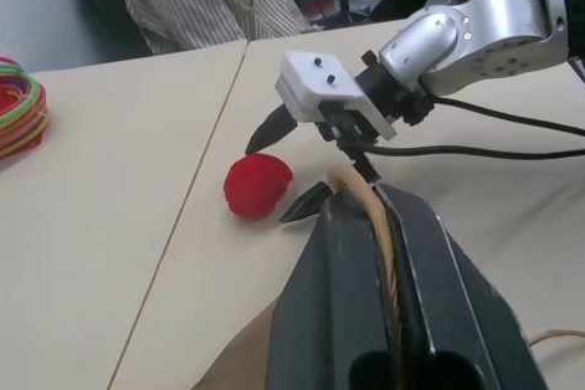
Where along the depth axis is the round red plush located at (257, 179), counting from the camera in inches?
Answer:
16.3
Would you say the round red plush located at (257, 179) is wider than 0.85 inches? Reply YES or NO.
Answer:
YES
